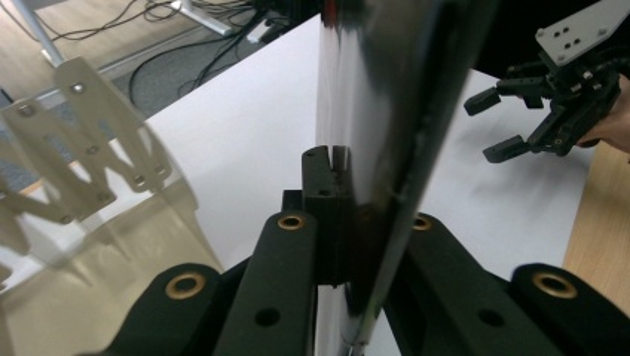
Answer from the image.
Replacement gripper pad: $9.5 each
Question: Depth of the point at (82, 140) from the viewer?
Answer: 26.9 centimetres

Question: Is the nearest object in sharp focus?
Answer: No, the shiny object close to the camera looks blurry.

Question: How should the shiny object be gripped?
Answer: Gently but firmly, without scratching it

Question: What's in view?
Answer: A shiny upright object between black gripper jaws, a beige slatted piece with rivets, a white surface, cables on the floor, and a second black gripper near a hand.

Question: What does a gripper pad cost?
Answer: $9.5 each

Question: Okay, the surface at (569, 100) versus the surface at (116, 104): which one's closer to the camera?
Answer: the surface at (116, 104)

